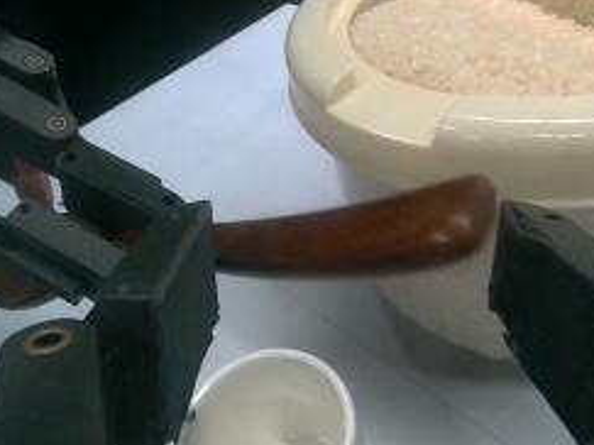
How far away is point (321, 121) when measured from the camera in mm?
183

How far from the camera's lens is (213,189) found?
0.403 metres

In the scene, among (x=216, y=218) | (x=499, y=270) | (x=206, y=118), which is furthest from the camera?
(x=206, y=118)

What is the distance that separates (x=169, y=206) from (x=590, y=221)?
125 millimetres

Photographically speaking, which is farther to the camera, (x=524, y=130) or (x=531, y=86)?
(x=531, y=86)

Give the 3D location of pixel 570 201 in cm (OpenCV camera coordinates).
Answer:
(7.4, -0.6, 14.2)

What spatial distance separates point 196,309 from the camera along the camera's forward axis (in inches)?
3.46

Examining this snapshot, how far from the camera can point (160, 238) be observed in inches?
3.41

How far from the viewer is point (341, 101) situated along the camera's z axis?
0.583ft

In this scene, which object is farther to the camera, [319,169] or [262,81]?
[262,81]

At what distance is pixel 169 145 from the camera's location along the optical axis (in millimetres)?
460

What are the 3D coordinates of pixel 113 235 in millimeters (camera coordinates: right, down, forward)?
(-55, 4, 159)

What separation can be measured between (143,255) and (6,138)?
0.322ft

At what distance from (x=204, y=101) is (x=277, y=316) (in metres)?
0.268

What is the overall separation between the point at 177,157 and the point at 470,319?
29.8cm

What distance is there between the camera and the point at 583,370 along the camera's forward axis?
0.253 ft

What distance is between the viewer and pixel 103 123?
0.512 metres

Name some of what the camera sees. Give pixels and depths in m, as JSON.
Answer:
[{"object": "open cup", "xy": [267, 436], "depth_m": 0.226}]
